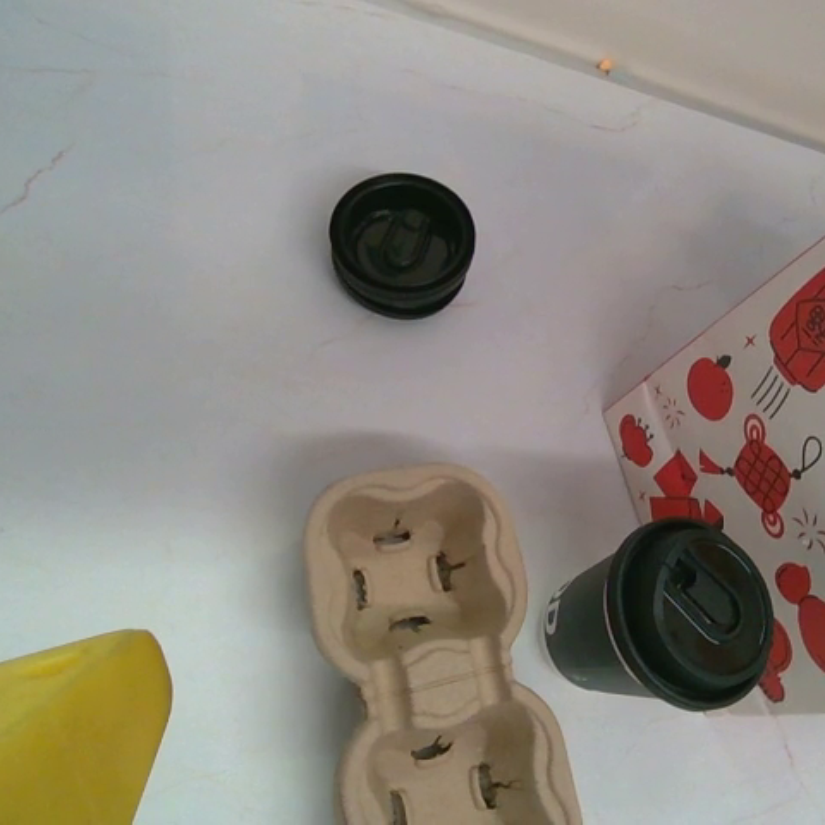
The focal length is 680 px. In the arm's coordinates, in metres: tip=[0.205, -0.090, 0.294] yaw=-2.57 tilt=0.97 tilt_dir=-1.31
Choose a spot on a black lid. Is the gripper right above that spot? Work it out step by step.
Black lid: at (401, 231)
Going straight down, the gripper lands at: (272, 720)
Offset right in the image ≈ 0.040 m
Offset up in the image ≈ 0.287 m
Image right, in the arm's axes = (cos(yaw), sin(yaw)) = (cos(-2.57), sin(-2.57)) = (-0.841, -0.541)
Image up, in the arm's axes = (-sin(yaw), cos(yaw)) = (0.541, -0.841)
Move = offset right × image right + offset up × image up = 0.040 × (-0.841, -0.541) + 0.287 × (0.541, -0.841) = (0.122, -0.263) m
Target = tip + move = (0.205, -0.090) + (0.122, -0.263) = (0.327, -0.353) m
Length of the move = √(0.122² + (-0.263)²) = 0.290 m
Lined up (within 0.02 m)? 0.290 ≥ 0.02, so no
